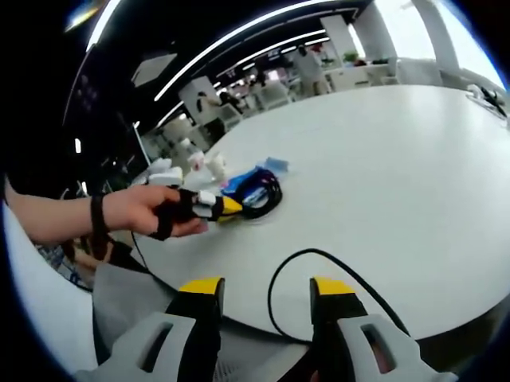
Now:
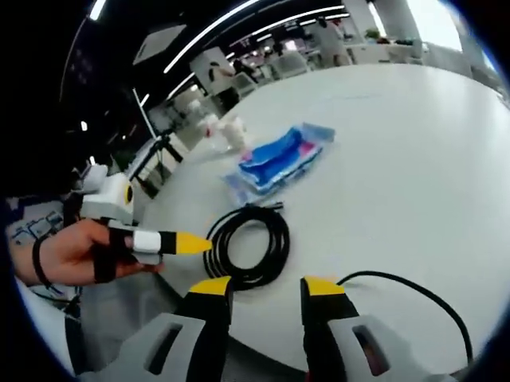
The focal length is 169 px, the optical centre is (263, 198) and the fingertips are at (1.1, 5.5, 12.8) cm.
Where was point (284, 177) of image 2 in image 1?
[250, 200]
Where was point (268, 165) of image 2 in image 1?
[239, 192]
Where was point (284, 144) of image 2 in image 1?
[251, 176]
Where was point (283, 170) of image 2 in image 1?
[249, 195]
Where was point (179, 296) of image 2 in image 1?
[176, 291]
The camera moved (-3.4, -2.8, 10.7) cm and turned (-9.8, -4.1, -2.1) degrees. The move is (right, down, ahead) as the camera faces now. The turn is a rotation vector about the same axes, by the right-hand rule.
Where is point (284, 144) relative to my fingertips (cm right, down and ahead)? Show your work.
Same point in image 1: (251, 176)
Lens distortion: small
With the camera's turn undone = (251, 176) rotated by (9.8, 4.1, 2.1) degrees = (264, 145)
Disparity in x = 264 - 284 = -20 px
Pixels from centre = 264 - 263 = 1 px
Depth = (focal length · move right - pixels from centre · move ahead) / disparity = (169 · (-3.4) - 1 · 10.7) / (-20) = (-574.6 - 10.7) / (-20) = -585.3 / (-20) = 29.3 cm
Right of the camera ≈ 3.9 cm
Down from the camera ≈ -9.9 cm
Offset = (right, down, depth) - fingertips = (3.9, -9.9, 29.3) - (1.1, 5.5, 12.8) = (2.8, -15.4, 16.5) cm
Between the fingers? no
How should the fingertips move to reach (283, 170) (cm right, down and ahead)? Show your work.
Same point in image 1: (249, 195)
Lens distortion: small
With the camera's turn undone = (249, 195) rotated by (9.8, 4.1, 2.1) degrees = (262, 165)
Disparity in x = 262 - 283 = -21 px
Pixels from centre = 262 - 263 = -1 px
Depth = (focal length · move right - pixels from centre · move ahead) / disparity = (169 · (-3.4) - (-1) · 10.7) / (-21) = (-574.6 - (-10.7)) / (-21) = -563.9 / (-21) = 26.9 cm
Right of the camera ≈ 3.3 cm
Down from the camera ≈ -4.6 cm
Offset = (right, down, depth) - fingertips = (3.3, -4.6, 26.9) - (1.1, 5.5, 12.8) = (2.2, -10.1, 14.1) cm
Between the fingers? no
